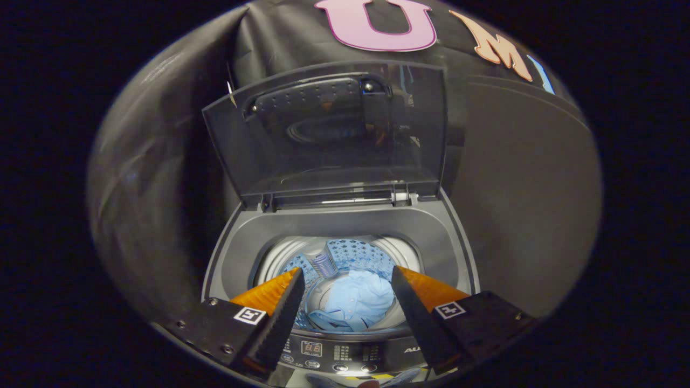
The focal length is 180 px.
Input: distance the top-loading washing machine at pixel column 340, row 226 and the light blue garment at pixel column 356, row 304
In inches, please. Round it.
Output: My estimate is 13 in.
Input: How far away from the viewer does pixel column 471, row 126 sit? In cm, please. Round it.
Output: I'd say 37 cm.
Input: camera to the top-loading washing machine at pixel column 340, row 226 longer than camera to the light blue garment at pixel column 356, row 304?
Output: Nope
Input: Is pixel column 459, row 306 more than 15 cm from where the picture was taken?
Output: Nope
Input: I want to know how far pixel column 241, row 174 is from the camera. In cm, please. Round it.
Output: 25 cm.
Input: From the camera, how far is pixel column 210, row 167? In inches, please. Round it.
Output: About 10 in.
